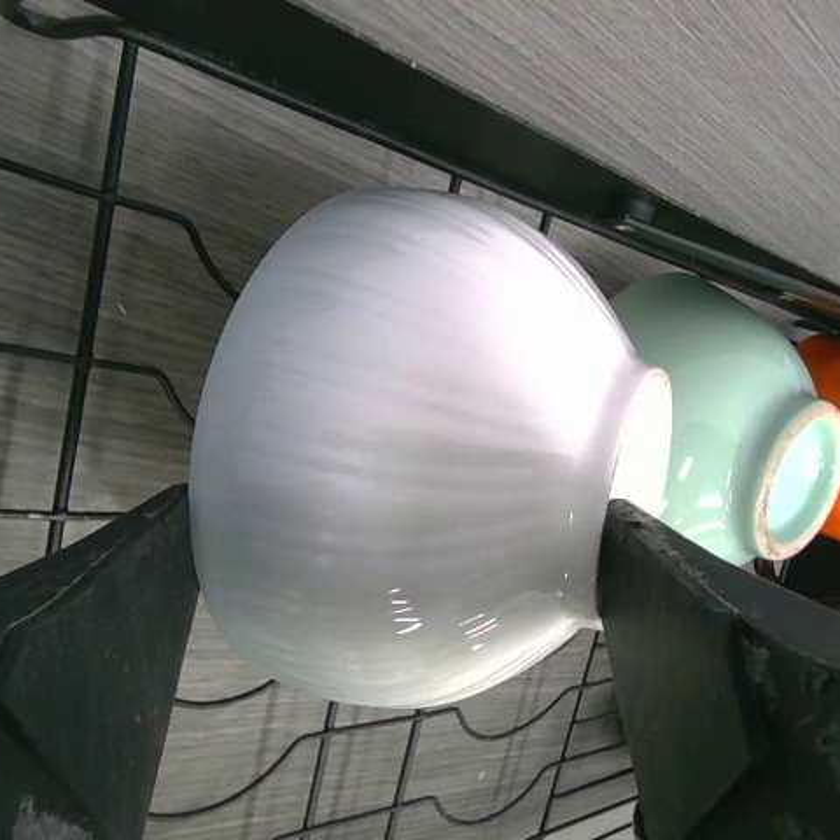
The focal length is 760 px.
**Question:** Which way must the white bowl seen at (x=417, y=438) move to reach the mint bowl seen at (x=723, y=420), left or right?
**Answer:** Right.

**Question:** Camera-relative depth: does the mint bowl seen at (x=723, y=420) move closer or farther to get to the white bowl seen at (x=417, y=438)?
**Answer:** Closer.

